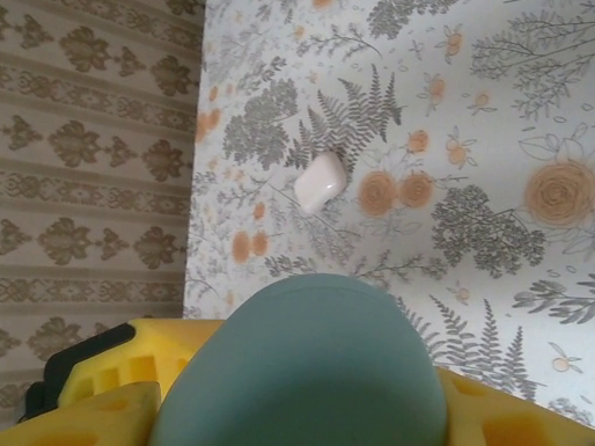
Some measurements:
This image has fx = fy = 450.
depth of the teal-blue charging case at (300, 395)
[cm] Roughly 7.1 cm.
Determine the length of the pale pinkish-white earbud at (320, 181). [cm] Roughly 6.1 cm.
